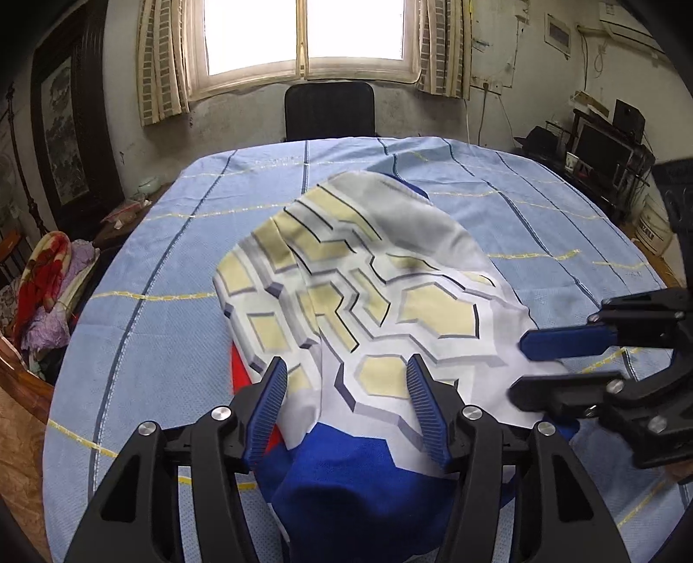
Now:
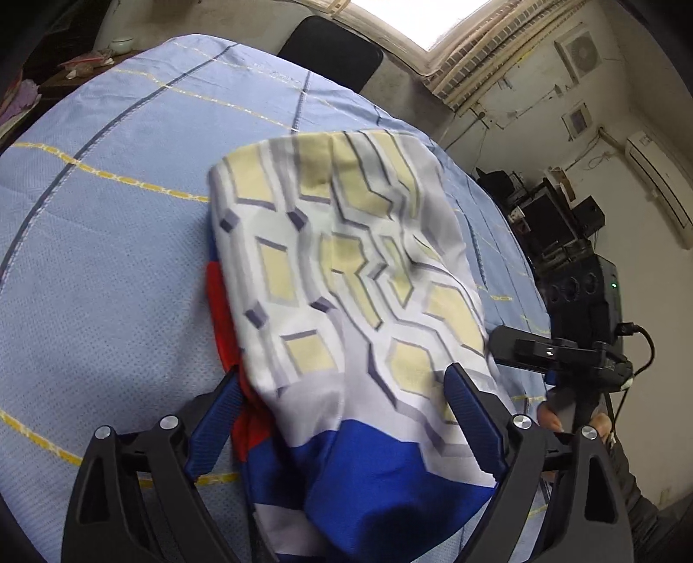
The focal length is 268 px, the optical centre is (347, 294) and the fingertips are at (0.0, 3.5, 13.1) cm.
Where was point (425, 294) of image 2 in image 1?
[400, 304]
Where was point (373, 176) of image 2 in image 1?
[318, 229]
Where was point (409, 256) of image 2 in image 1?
[379, 276]
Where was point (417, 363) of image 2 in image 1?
[389, 369]
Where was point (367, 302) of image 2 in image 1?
[345, 331]
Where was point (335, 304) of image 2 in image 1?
[318, 340]
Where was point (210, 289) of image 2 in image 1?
[233, 353]
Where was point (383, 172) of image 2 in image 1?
[323, 221]
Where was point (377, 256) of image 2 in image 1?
[350, 289]
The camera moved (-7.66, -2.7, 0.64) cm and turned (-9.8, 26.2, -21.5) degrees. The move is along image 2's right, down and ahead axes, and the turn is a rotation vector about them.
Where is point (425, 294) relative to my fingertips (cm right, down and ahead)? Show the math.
Match in image 1: (400, 304)
Lens distortion: small
With the camera's turn undone = (400, 304) rotated by (9.8, -26.2, 21.5) degrees = (279, 254)
Disparity in x = 279 - 425 = -146 px
Pixels from centre = 279 - 347 = -68 px
Depth = (focal length * move right - pixels from centre * move ahead) / disparity = (268 * (-7.66) - (-68) * 0.64) / (-146) = (-2052.88 - (-43.52)) / (-146) = -2009.36 / (-146) = 13.8 cm
Right of the camera ≈ 4.2 cm
Down from the camera ≈ 0.0 cm
From the fingertips = (right, down, depth) - fingertips = (4.2, 0.0, 13.8) - (0.0, 3.5, 13.1) = (4.2, -3.5, 0.7) cm
Is that point where the fingertips would close? no
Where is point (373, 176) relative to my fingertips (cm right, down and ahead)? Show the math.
Match in image 1: (318, 229)
Lens distortion: small
With the camera's turn undone = (318, 229) rotated by (9.8, -26.2, 21.5) degrees = (218, 130)
Disparity in x = 218 - 373 = -155 px
Pixels from centre = 218 - 347 = -129 px
Depth = (focal length * move right - pixels from centre * move ahead) / disparity = (268 * (-7.66) - (-129) * 0.64) / (-155) = (-2052.88 - (-82.56)) / (-155) = -1970.32 / (-155) = 12.7 cm
Right of the camera ≈ 1.3 cm
Down from the camera ≈ -6.1 cm
From the fingertips = (right, down, depth) - fingertips = (1.3, -6.1, 12.7) - (0.0, 3.5, 13.1) = (1.3, -9.6, -0.4) cm
Is that point where the fingertips would close? no
